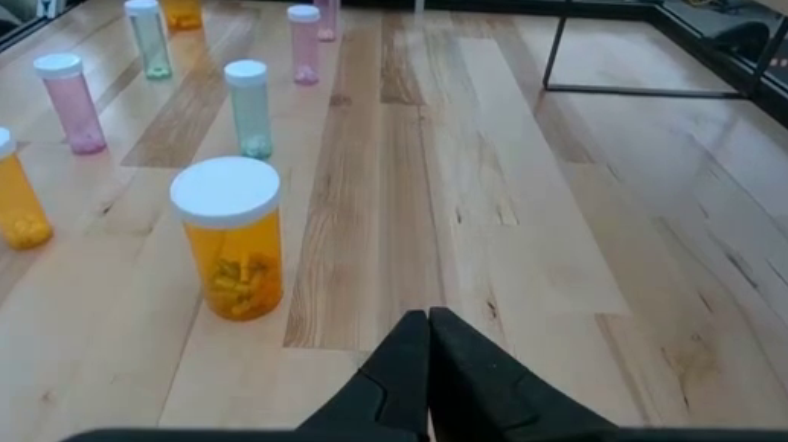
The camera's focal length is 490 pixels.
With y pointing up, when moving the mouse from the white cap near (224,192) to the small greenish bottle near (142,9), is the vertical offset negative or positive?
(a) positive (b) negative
(a)
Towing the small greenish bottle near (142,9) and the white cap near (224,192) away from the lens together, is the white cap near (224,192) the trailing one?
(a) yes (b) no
(a)
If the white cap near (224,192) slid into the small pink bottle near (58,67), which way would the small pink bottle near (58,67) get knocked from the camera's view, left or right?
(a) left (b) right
(a)
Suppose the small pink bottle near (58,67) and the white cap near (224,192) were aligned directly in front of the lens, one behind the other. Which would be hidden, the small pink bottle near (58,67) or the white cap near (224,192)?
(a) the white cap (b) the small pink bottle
(b)
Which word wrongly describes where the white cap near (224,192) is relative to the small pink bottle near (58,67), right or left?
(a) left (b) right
(a)
